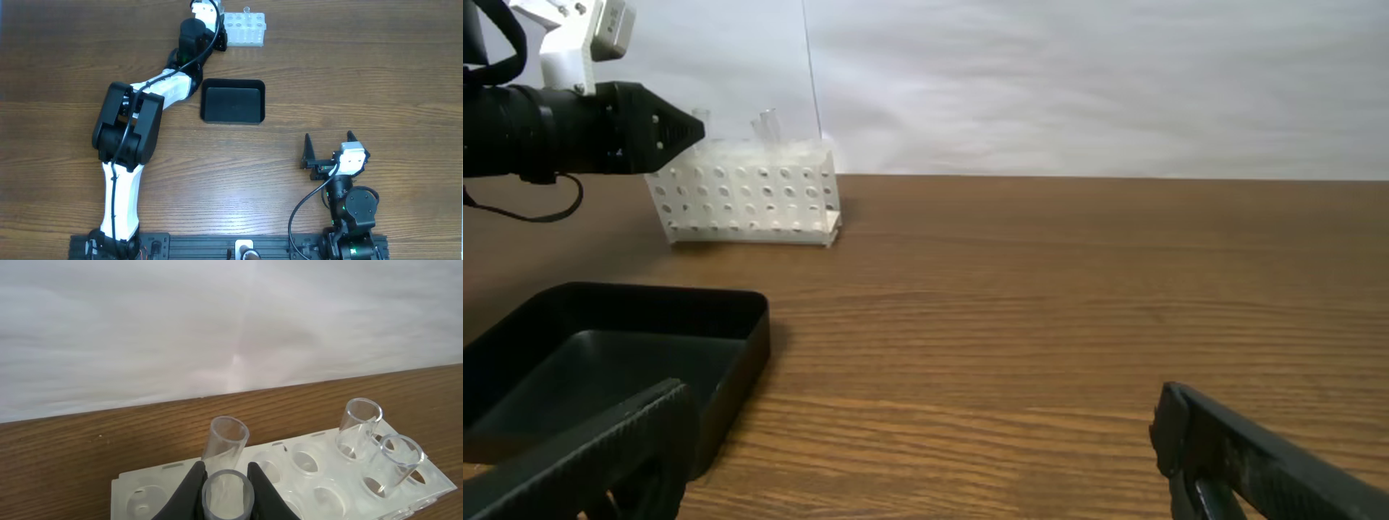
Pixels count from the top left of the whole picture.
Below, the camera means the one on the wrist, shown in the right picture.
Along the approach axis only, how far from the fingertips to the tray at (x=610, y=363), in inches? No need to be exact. 8 in
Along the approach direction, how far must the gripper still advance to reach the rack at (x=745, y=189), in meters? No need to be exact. 0.37 m
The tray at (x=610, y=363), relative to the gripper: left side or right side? Left
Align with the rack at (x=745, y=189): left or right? Left
